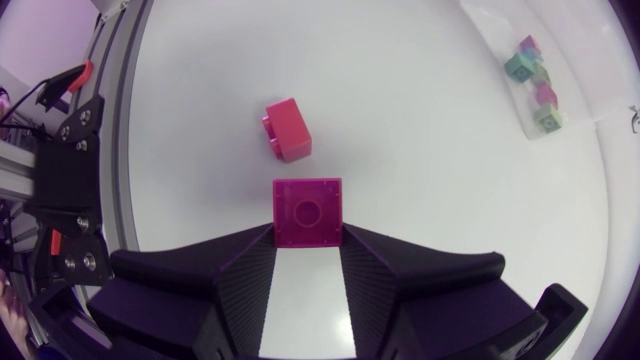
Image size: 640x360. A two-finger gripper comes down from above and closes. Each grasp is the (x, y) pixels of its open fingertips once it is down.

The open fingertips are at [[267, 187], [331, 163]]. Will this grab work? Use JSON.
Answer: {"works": false, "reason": "slips"}

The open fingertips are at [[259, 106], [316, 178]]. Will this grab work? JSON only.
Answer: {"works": true}

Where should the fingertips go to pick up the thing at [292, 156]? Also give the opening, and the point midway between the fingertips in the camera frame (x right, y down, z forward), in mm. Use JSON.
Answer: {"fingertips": [[256, 150], [318, 126]], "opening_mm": 47, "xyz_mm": [-16, -21, 157]}

